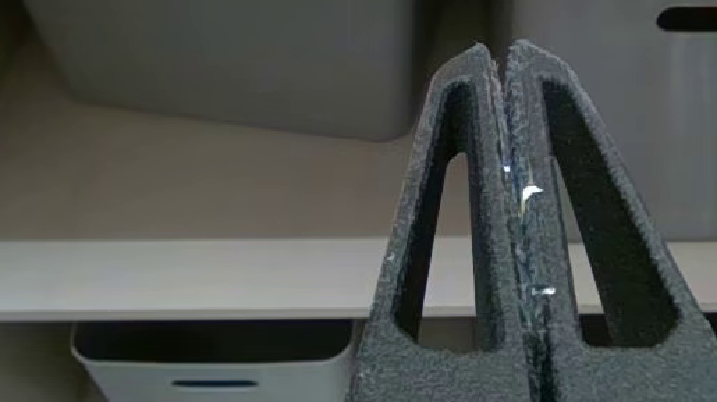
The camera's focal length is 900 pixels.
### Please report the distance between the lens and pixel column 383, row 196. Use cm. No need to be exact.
I'd estimate 79cm.

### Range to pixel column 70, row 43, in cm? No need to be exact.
The depth is 79cm.

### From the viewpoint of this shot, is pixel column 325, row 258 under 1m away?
yes

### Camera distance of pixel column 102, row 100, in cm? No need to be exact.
86cm or so.

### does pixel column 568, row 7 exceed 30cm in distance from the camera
yes

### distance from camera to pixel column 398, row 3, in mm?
684mm, roughly.

